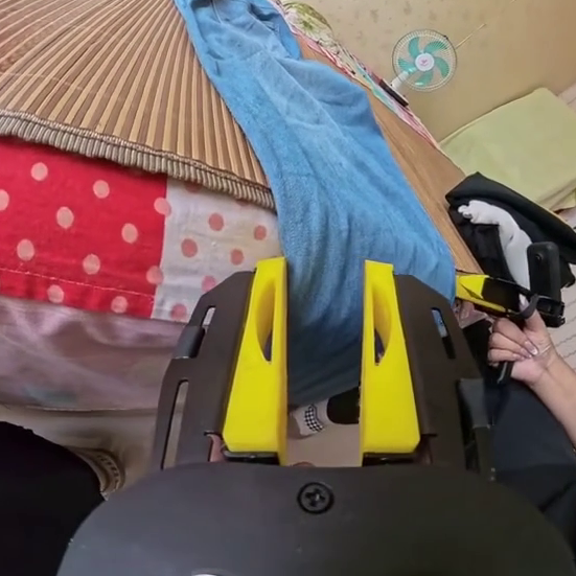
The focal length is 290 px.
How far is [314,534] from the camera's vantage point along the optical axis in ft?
0.14

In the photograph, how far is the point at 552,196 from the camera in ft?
4.76

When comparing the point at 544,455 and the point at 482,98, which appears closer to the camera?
the point at 544,455

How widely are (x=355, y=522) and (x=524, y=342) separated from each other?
38.1cm

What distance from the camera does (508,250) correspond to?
1.610ft

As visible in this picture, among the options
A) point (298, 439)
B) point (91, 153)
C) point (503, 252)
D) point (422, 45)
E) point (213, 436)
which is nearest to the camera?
point (213, 436)

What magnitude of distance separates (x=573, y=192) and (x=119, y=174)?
2586 millimetres

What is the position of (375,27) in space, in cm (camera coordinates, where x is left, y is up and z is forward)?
(-42.0, 139.0, 115.4)

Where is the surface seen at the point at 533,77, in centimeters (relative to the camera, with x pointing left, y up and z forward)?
(-180.8, 159.1, 135.9)

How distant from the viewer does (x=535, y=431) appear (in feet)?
0.98

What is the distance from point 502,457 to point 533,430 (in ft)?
0.21

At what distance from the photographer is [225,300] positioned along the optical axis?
0.10 m

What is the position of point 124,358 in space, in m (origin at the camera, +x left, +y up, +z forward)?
(0.091, -0.039, 0.151)

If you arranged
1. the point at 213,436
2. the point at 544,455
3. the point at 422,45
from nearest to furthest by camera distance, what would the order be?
the point at 213,436
the point at 544,455
the point at 422,45

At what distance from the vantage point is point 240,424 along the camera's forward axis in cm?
6.9

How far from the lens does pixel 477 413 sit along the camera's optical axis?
63 millimetres

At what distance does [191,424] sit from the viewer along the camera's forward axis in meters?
0.07

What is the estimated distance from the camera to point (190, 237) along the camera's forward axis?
0.14 m

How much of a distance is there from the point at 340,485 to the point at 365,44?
1848 mm

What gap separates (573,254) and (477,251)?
25.3 cm

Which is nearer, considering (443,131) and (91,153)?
(91,153)

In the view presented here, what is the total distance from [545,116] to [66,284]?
8.812 feet
